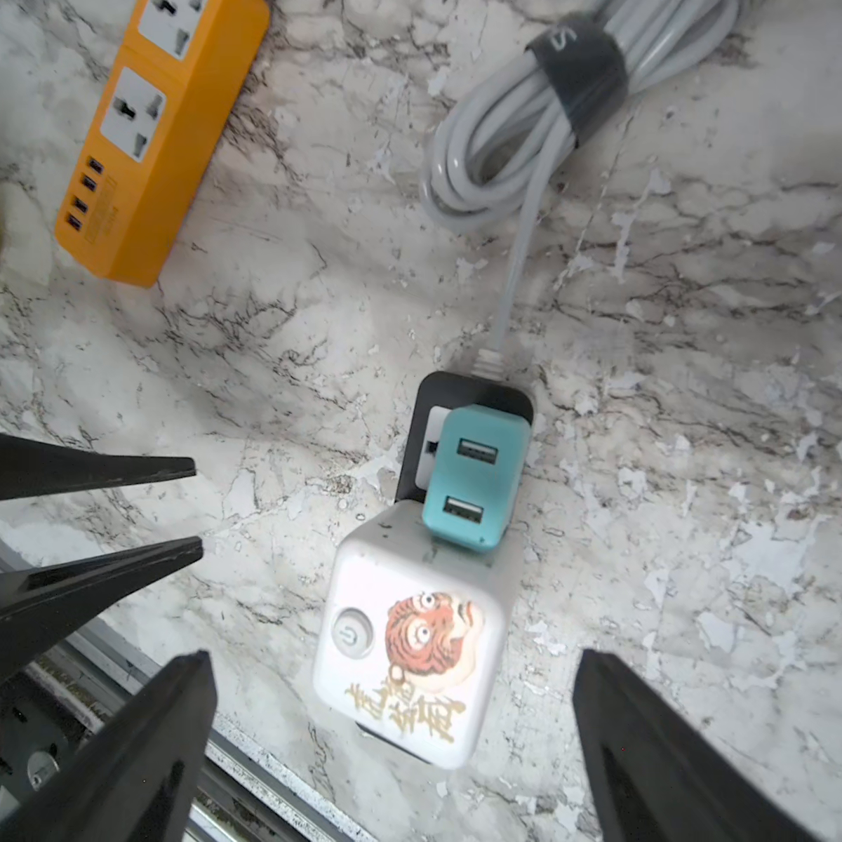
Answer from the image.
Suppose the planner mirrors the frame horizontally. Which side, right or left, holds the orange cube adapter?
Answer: Right
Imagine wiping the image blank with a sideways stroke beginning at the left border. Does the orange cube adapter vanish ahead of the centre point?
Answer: Yes
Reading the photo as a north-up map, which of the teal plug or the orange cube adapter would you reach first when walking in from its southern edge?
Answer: The teal plug
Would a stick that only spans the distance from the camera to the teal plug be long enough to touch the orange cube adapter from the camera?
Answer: No
